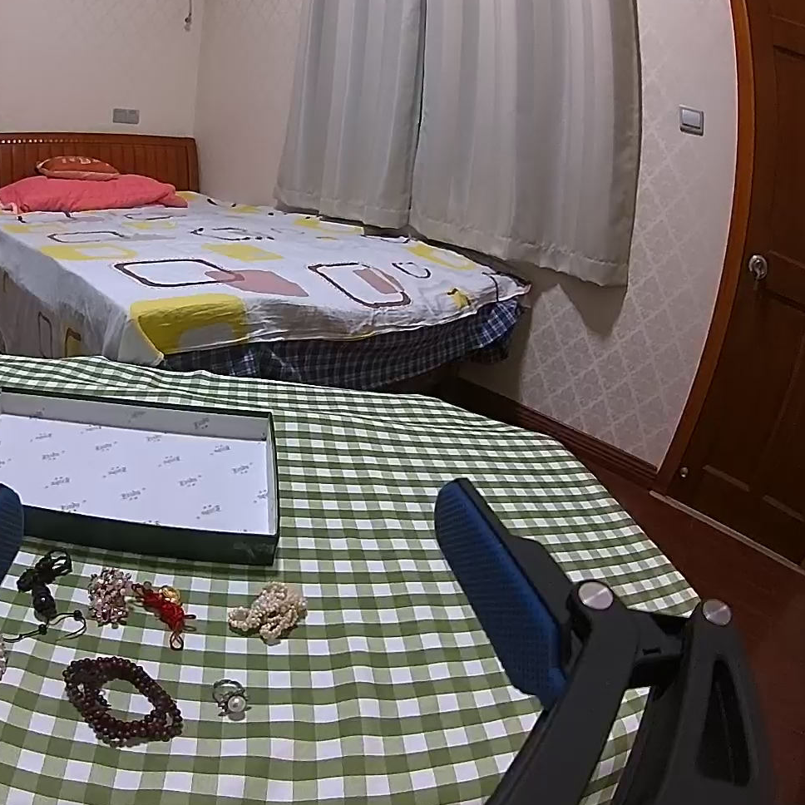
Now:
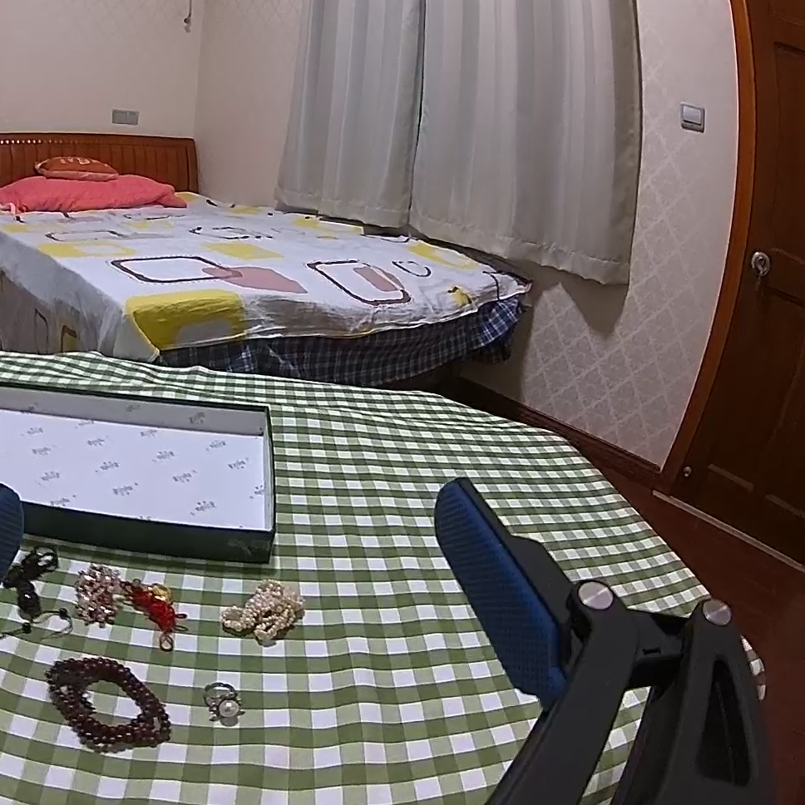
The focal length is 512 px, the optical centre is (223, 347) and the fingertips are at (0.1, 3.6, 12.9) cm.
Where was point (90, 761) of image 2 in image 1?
[106, 755]
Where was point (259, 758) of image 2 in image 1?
[265, 751]
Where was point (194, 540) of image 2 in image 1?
[200, 543]
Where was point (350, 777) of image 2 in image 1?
[351, 768]
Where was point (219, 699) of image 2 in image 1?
[227, 695]
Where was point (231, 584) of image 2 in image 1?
[237, 585]
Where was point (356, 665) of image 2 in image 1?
[356, 663]
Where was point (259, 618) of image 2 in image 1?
[264, 618]
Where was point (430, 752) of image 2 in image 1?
[425, 745]
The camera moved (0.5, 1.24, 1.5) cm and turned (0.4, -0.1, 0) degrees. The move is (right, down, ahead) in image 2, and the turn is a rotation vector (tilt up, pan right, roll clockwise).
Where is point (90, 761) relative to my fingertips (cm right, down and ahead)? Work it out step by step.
Match in image 1: (106, 755)
Lens distortion: too large to triangulate
Estimated depth ≈ 20.0 cm
Right of the camera ≈ -7.2 cm
Down from the camera ≈ 22.2 cm
Offset = (right, down, depth) - fingertips = (-7.2, 22.2, 20.0) - (0.1, 3.6, 12.9) = (-7.3, 18.6, 7.1) cm
Is that point where the fingertips would close? no
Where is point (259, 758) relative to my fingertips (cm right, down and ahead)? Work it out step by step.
Match in image 1: (265, 751)
Lens distortion: too large to triangulate
Estimated depth ≈ 21.0 cm
Right of the camera ≈ 1.9 cm
Down from the camera ≈ 22.3 cm
Offset = (right, down, depth) - fingertips = (1.9, 22.3, 21.0) - (0.1, 3.6, 12.9) = (1.8, 18.7, 8.1) cm
Is that point where the fingertips would close? no
